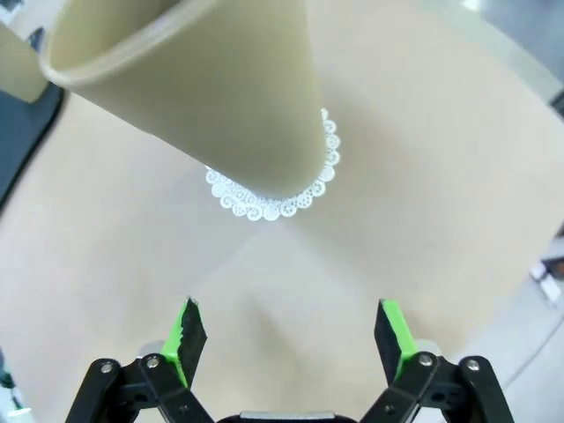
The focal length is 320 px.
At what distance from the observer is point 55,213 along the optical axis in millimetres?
272

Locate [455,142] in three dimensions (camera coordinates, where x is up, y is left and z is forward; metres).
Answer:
(0.053, -0.115, 0.187)

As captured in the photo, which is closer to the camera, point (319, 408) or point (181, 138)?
point (181, 138)

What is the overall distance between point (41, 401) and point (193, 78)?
1.285 ft

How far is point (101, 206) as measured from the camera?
0.830 ft

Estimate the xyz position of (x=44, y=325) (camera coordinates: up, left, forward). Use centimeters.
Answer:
(-11.0, 25.1, 25.4)

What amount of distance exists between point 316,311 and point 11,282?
0.367 meters

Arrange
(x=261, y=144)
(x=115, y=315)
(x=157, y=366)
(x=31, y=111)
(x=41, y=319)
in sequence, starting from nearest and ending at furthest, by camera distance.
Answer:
(x=157, y=366) → (x=261, y=144) → (x=115, y=315) → (x=41, y=319) → (x=31, y=111)

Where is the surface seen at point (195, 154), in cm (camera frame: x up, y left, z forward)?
(2.6, 3.4, 11.9)

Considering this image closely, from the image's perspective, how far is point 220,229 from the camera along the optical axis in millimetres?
218

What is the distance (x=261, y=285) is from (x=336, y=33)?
0.670 ft

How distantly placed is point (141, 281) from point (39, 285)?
0.156 meters

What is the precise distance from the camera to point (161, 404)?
0.071m

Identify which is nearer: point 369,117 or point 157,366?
point 157,366

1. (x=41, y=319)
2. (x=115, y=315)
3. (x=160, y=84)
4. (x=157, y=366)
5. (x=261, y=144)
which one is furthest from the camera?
(x=41, y=319)

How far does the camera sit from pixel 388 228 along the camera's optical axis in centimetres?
19.0

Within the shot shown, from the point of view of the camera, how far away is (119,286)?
9.20 inches

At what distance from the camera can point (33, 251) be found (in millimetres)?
274

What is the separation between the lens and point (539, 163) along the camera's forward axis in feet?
0.552

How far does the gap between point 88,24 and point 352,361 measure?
22.1 cm

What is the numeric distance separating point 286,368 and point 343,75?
0.209 meters

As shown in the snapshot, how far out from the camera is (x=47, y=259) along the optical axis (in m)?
0.265
